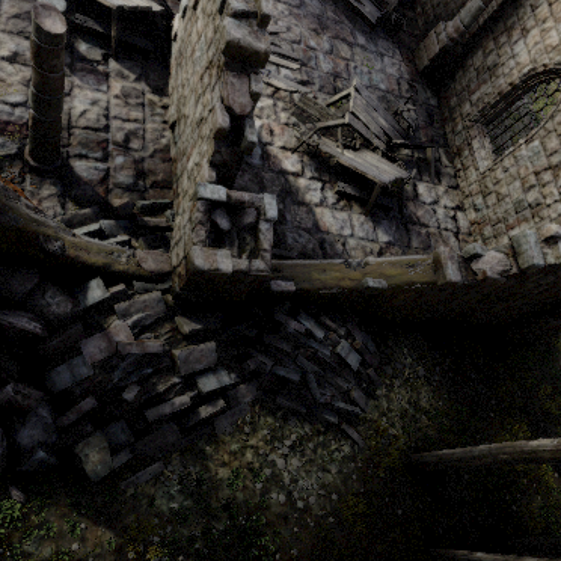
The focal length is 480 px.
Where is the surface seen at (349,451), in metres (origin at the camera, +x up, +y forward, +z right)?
(-3.76, 10.25, 1.47)

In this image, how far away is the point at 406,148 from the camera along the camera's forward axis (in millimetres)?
16133

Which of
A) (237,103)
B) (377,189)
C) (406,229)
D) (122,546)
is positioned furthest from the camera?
(406,229)

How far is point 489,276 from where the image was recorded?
35.0ft

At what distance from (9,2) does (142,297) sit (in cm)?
836

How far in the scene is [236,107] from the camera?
8.58 m

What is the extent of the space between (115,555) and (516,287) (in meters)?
9.97

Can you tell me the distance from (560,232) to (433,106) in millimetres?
9047

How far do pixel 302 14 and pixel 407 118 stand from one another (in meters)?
4.84

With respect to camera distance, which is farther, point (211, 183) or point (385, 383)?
point (385, 383)

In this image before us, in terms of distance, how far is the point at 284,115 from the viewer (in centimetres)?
1421

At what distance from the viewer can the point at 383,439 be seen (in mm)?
10836

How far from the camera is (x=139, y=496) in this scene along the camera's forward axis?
7.77 metres

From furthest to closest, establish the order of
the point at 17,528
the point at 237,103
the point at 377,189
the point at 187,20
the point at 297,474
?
the point at 377,189 → the point at 187,20 → the point at 297,474 → the point at 237,103 → the point at 17,528

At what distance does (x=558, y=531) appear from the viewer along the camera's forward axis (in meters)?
11.9

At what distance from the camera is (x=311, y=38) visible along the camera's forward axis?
16320 mm

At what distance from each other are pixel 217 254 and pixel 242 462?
13.3 feet

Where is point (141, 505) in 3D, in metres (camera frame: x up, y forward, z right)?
(-3.86, 7.71, -2.39)

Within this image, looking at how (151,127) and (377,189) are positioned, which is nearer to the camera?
(151,127)

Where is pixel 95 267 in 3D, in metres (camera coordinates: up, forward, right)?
(0.19, 8.44, -3.30)

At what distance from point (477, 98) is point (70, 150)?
1259 centimetres

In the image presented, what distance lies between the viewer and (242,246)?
8.57 meters
